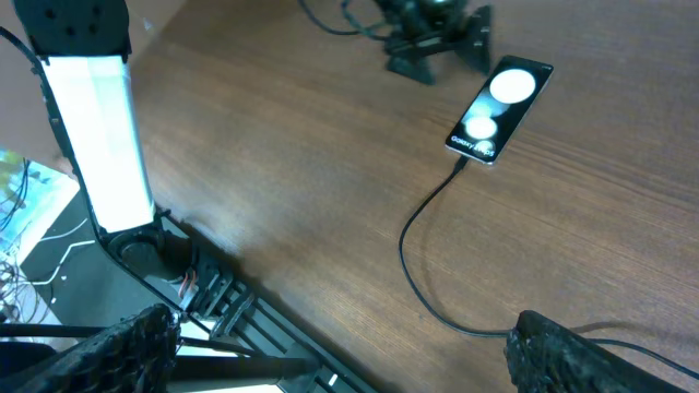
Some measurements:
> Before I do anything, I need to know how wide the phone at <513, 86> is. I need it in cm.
6.8 cm
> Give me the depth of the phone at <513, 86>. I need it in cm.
47.9 cm
